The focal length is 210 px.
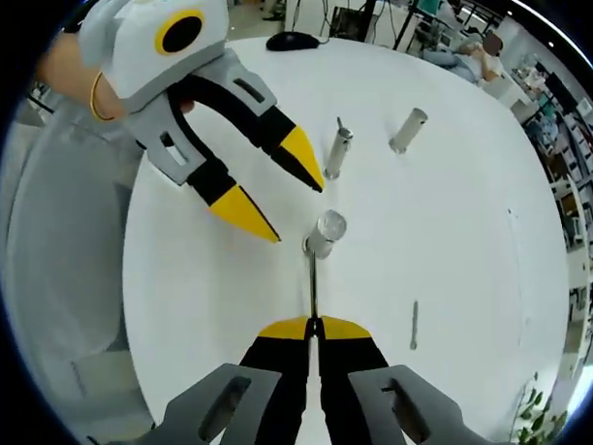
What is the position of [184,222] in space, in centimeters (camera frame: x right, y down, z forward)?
(-11.5, -0.1, 18.7)

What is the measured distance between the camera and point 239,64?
107 mm

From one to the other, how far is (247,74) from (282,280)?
6.61 inches

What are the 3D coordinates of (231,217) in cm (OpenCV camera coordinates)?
(-3.8, -0.3, 11.3)

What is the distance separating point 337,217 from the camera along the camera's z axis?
0.127 meters

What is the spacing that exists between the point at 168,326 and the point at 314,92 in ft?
1.135

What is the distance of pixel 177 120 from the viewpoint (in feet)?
0.318

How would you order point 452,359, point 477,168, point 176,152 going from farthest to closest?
1. point 477,168
2. point 452,359
3. point 176,152

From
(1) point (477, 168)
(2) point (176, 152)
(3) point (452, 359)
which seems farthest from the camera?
(1) point (477, 168)

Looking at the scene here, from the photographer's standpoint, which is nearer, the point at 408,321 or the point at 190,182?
the point at 190,182

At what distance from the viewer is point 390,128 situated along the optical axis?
0.242 metres

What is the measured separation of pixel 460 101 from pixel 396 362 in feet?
1.831

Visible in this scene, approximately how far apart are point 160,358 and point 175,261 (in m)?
0.109

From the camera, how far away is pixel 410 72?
32.0 cm

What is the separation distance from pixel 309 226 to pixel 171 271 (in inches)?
5.69

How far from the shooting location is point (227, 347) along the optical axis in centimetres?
15.3

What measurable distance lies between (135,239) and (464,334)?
40.4cm

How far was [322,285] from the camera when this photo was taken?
175mm

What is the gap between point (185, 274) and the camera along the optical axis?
0.171 metres

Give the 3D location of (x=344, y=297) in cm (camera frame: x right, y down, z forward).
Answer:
(4.3, 6.7, 17.2)

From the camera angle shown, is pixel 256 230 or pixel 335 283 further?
pixel 335 283

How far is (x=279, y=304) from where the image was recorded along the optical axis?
0.168 metres

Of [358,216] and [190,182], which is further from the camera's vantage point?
[358,216]
